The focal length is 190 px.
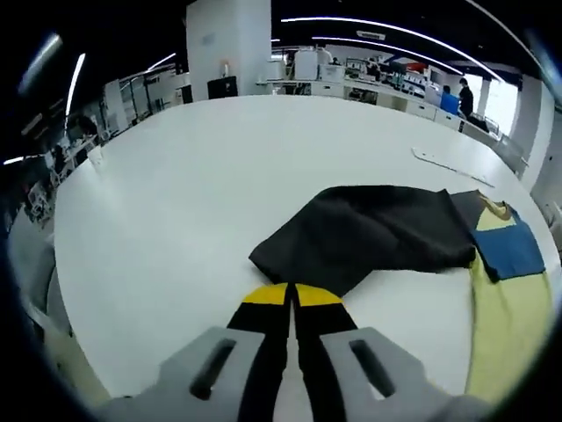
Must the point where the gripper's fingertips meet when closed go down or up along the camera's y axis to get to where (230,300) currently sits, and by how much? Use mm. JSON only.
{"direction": "down", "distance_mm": 35}

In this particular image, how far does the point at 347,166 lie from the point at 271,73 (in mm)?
2292

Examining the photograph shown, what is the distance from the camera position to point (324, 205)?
0.182 metres

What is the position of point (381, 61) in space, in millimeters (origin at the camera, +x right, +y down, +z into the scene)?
(2717, -4265, 3700)

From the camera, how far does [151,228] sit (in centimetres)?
21.5

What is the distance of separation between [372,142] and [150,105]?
20.603 ft

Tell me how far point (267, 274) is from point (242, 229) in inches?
3.18

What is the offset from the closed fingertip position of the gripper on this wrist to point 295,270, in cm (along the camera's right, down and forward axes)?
(0.7, 0.1, 2.0)

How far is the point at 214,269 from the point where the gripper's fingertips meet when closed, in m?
0.090

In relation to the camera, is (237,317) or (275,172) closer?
(237,317)

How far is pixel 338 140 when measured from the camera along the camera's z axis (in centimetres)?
39.5

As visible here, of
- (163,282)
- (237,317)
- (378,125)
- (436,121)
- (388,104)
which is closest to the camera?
(237,317)

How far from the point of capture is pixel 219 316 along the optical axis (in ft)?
0.449

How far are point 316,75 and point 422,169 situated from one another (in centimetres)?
209.7

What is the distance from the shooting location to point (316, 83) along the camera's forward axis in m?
1.796

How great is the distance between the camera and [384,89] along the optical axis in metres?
2.049

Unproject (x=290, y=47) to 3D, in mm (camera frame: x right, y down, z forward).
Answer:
(24, -4634, 3941)

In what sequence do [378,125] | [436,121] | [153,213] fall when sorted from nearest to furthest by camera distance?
[153,213]
[378,125]
[436,121]

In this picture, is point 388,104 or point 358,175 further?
point 388,104

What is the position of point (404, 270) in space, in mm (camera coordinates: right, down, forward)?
(120, 66, 159)

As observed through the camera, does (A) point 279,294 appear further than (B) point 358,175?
No

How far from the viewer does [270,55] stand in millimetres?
2226

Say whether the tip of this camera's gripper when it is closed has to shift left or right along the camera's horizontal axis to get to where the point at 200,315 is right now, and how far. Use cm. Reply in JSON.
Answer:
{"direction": "left", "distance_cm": 7.9}

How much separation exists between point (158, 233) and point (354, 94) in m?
4.991

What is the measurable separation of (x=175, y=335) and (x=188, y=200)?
19.8cm

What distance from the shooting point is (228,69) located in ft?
5.974

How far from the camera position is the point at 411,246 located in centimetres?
16.4
